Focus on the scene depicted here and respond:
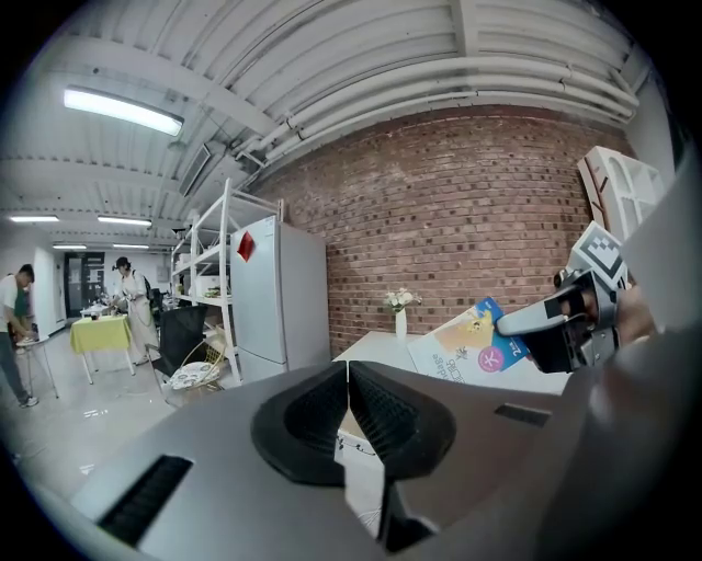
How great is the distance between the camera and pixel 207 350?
4.015ft

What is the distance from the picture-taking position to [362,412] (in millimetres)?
89

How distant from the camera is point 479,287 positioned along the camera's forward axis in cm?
93.5

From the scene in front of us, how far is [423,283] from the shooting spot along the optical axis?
1101mm

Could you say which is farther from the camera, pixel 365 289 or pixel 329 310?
pixel 329 310

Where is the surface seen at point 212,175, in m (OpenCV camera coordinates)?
(-1.831, -1.419, 1.633)

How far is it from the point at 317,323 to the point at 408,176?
133.4cm

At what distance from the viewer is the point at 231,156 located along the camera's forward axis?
4.783 feet

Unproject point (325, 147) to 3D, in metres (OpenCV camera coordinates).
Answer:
(-0.247, -1.411, 1.463)

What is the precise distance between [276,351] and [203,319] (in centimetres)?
112.1

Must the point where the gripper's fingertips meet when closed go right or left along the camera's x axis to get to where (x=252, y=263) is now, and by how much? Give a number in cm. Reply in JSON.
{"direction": "left", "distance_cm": 60.7}

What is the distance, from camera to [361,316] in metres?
1.319

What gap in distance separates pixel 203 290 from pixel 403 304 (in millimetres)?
1857

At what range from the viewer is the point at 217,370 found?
103.8 centimetres

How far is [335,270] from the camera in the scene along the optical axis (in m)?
1.420

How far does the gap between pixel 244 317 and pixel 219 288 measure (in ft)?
2.453

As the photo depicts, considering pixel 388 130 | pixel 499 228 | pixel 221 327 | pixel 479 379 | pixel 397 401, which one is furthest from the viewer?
pixel 221 327

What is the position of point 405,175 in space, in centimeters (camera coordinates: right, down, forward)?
(43.7, -81.9, 112.7)

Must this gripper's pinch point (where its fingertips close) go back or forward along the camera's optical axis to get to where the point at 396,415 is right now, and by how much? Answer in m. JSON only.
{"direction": "back", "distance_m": 0.048}

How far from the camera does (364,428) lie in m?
0.085

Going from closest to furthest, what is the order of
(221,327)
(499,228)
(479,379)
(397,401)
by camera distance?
1. (397,401)
2. (479,379)
3. (499,228)
4. (221,327)

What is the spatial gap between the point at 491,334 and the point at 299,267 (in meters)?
1.054

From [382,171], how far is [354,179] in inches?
9.76

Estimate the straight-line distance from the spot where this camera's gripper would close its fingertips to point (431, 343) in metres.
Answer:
0.128

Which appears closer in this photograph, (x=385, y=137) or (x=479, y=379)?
(x=479, y=379)

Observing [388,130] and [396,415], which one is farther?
[388,130]

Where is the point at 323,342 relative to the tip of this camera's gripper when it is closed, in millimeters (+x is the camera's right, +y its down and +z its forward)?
(-217, 445, 1187)
